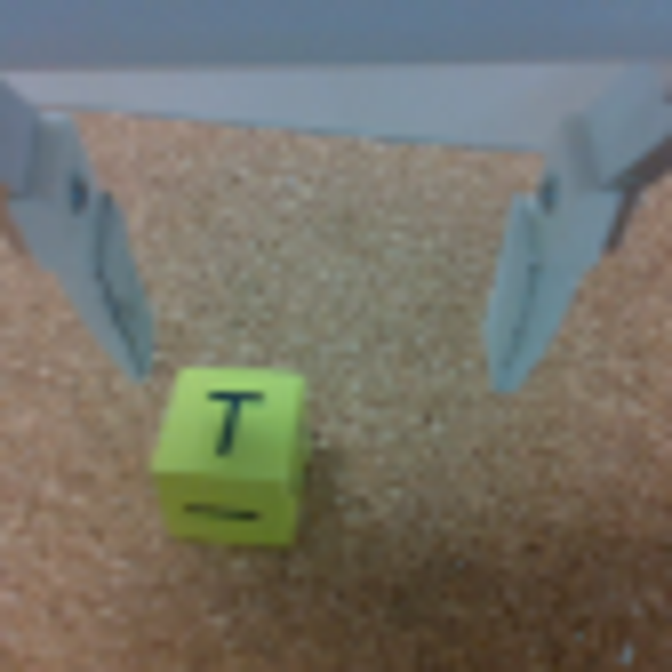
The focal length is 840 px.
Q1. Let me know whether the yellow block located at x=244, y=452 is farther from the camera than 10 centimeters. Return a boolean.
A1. true

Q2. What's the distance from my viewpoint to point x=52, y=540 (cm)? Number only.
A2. 23.3

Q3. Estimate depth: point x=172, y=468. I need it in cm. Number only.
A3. 21.0

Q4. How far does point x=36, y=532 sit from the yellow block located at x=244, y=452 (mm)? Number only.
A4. 68

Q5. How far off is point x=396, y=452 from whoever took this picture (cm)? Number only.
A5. 25.2

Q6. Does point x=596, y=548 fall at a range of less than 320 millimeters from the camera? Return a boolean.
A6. true

